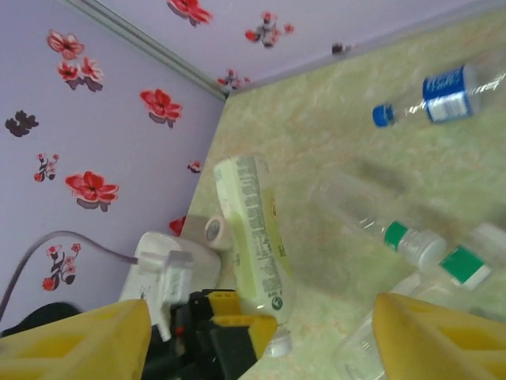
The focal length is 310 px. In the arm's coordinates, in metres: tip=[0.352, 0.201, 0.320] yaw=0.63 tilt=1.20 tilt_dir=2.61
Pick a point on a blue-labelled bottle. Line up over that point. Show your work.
Blue-labelled bottle: pixel (447, 91)
Where the gripper would land: right of the picture
Offset right in the picture ≈ 0.057 m (measured parallel to the ground, though from here the point appears left of the landing spot)
Offset up in the picture ≈ 0.248 m
Picture right, in the arm's axes = (cos(yaw), sin(yaw)) = (cos(0.63), sin(0.63)) = (0.808, 0.589)
Picture up, in the arm's axes = (-sin(yaw), cos(yaw)) = (-0.589, 0.808)
Move = offset right · picture right + offset up · picture up = 0.057 · (0.808, 0.589) + 0.248 · (-0.589, 0.808) = (-0.100, 0.234) m
New position = tip + move = (0.352, 0.201) + (-0.100, 0.234) = (0.252, 0.435) m
Length of the move = √((-0.100)² + 0.234²) = 0.254 m
Already lined up (within 0.02 m)? 0.254 ≥ 0.02, so no
